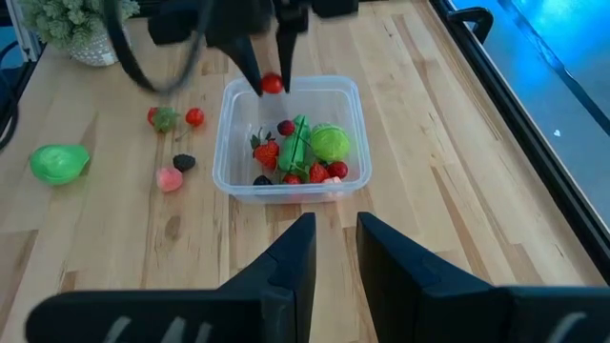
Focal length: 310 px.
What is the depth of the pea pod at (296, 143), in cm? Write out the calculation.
Real size ≈ 2.9 cm
Edge pixels: (284, 141), (307, 146)
Size in pixels = √((307 − 284)² + (146 − 141)²) = 24 px
Depth = focal length × real size / size in pixels = 310 × 2.9 / 24 = 37.5 cm
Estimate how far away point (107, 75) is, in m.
0.500
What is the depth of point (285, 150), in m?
0.385
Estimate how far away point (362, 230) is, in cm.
9.2
